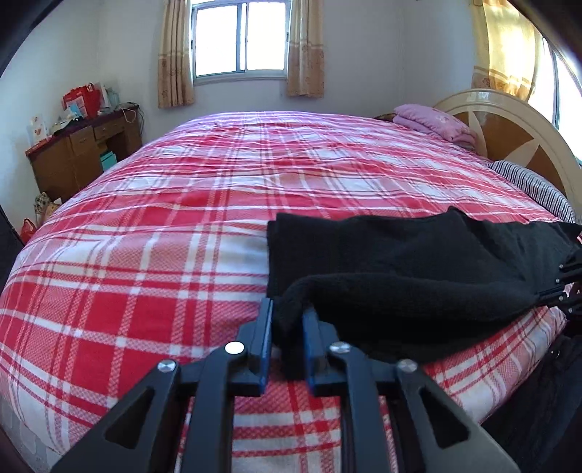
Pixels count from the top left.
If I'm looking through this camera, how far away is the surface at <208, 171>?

0.324 m

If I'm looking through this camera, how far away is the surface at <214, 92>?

1.750 m

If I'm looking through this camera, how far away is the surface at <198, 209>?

0.226 m

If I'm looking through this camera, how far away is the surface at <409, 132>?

1.006 m

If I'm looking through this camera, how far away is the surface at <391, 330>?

0.121 m

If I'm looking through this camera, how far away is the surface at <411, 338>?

0.122 m

